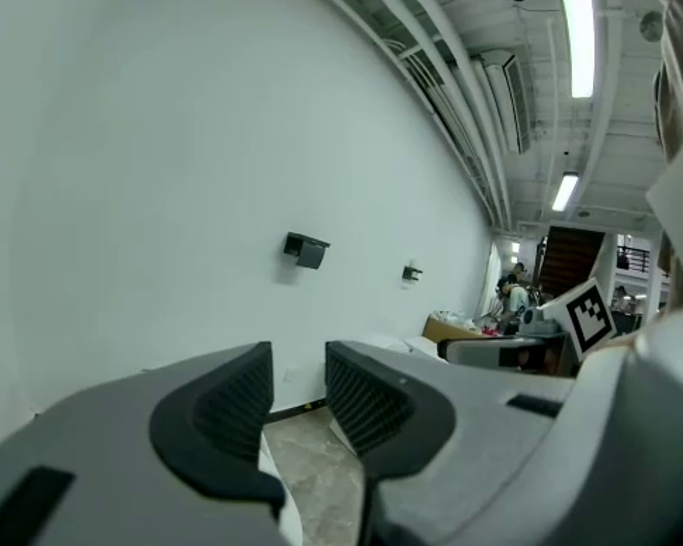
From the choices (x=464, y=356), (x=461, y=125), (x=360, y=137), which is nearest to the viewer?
(x=464, y=356)

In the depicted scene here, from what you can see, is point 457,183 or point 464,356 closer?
point 464,356

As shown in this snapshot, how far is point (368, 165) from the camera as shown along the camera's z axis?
3.926 feet

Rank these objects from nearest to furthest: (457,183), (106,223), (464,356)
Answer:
(464,356)
(106,223)
(457,183)

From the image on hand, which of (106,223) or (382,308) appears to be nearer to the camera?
(106,223)

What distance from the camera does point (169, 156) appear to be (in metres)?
0.494

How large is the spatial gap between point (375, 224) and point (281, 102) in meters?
0.901

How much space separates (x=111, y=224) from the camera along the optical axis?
41.9 centimetres

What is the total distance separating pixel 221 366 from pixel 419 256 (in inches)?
78.77

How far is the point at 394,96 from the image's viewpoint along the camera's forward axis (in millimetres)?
1268

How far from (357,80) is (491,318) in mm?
6651

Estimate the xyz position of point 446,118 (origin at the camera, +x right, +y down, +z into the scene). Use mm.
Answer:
(1154, -1526, 1799)

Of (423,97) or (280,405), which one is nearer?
(280,405)

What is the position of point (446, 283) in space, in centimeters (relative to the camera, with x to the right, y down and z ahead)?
(132.9, 15.4, 266.1)

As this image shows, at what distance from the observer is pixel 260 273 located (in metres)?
0.860

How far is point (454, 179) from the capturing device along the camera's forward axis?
2.346 metres

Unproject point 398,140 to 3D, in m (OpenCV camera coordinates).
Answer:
(0.450, -0.951, 1.376)

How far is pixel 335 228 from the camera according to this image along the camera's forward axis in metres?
1.110

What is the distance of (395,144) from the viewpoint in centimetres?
136.1

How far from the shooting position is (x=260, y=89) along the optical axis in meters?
0.638

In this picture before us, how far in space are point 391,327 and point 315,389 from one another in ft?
2.684

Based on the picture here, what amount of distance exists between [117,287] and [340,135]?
4.001ft

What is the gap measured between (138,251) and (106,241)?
0.378ft
